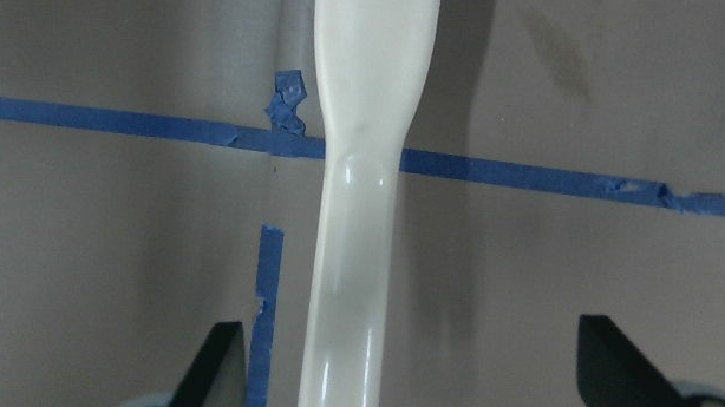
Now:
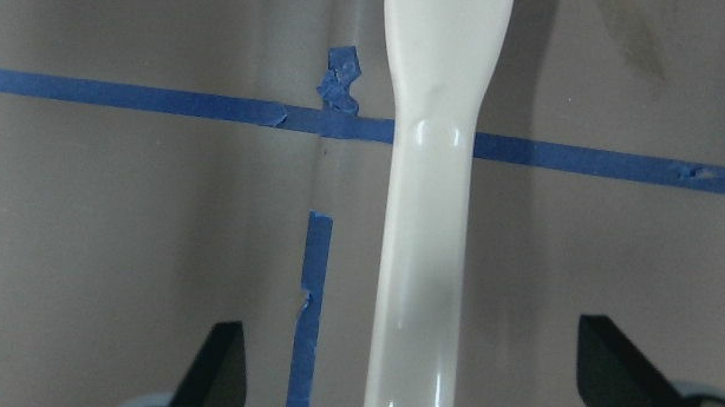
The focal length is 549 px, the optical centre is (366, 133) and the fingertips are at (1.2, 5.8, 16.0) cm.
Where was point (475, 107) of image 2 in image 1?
[398, 144]
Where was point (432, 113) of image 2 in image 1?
[358, 149]
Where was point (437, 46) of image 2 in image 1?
[361, 87]
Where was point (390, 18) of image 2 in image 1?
[319, 59]
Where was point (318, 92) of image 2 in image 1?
[266, 113]
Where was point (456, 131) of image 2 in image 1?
[380, 166]
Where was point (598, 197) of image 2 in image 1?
[530, 210]
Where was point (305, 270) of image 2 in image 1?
[259, 279]
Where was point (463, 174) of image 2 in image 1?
[387, 203]
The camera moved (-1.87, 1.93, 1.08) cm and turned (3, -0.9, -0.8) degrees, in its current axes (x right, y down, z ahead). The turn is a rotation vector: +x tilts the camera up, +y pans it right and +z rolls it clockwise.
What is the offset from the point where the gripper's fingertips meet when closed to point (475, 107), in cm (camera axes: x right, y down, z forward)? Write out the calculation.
Same point in image 1: (398, 144)
Lens distortion: small
Without the rotation = (398, 144) rotated by (-3, 0.9, 0.8) degrees = (406, 173)
Parallax in x = 406 - 475 = -69 px
Pixels from centre = 406 - 366 = 40 px
Depth = (focal length * move right - pixels from centre * move ahead) / parallax = (549 * (-1.87) - 40 * 1.08) / (-69) = (-1026.63 - 43.2) / (-69) = -1069.83 / (-69) = 15.5 cm
Right of the camera = (x - centre x) * depth / focal length = (475 - 366) * 15.5 / 549 = 3.1 cm
Down from the camera = (y - centre y) * depth / focal length = (107 - 133) * 15.5 / 549 = -0.7 cm
Offset = (right, down, depth) - fingertips = (3.1, -0.7, 15.5) - (1.2, 5.8, 16.0) = (1.9, -6.5, -0.5) cm
Between the fingers? no
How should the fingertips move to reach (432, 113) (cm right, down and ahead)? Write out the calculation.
Same point in image 1: (358, 149)
Lens distortion: small
Without the rotation = (358, 149) rotated by (-3, 0.9, 0.8) degrees = (366, 178)
Parallax in x = 366 - 432 = -66 px
Pixels from centre = 366 - 366 = 0 px
Depth = (focal length * move right - pixels from centre * move ahead) / parallax = (549 * (-1.87) - 0 * 1.08) / (-66) = (-1026.63 - 0) / (-66) = -1026.63 / (-66) = 15.6 cm
Right of the camera = (x - centre x) * depth / focal length = (432 - 366) * 15.6 / 549 = 1.9 cm
Down from the camera = (y - centre y) * depth / focal length = (113 - 133) * 15.6 / 549 = -0.6 cm
Offset = (right, down, depth) - fingertips = (1.9, -0.6, 15.6) - (1.2, 5.8, 16.0) = (0.7, -6.4, -0.4) cm
Between the fingers? no
